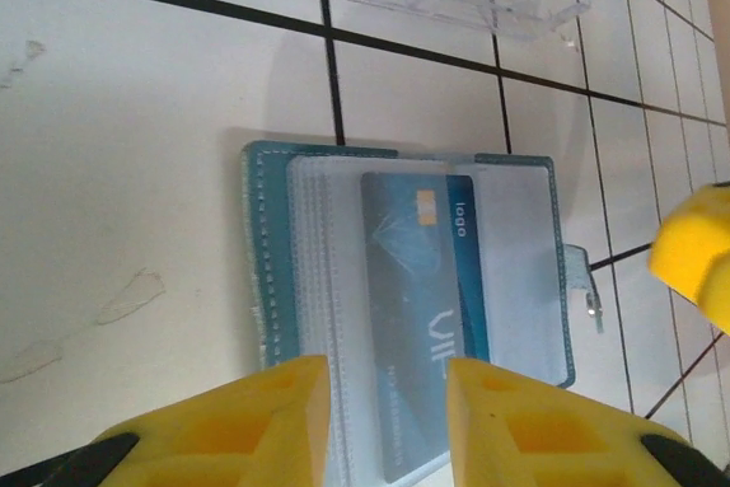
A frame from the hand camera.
Does reaching the blue credit card at [422, 310] mean moving the hand left or right?
=> Right
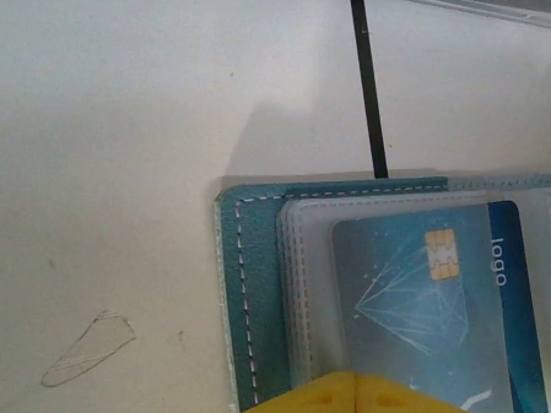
Does reaching the blue credit card at [425, 319] mean moving the hand left or right?
=> Right
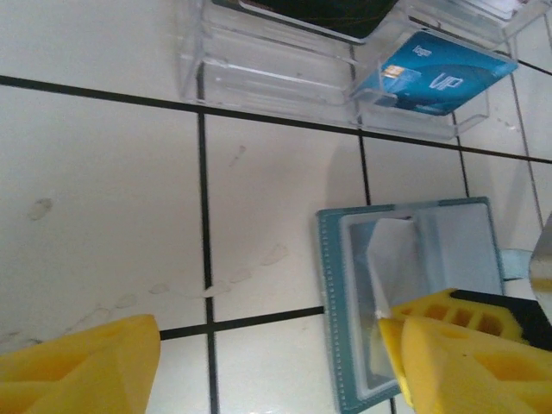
Does reaching the bright blue credit card at [435, 73] mean moving the hand left or right?
=> Right
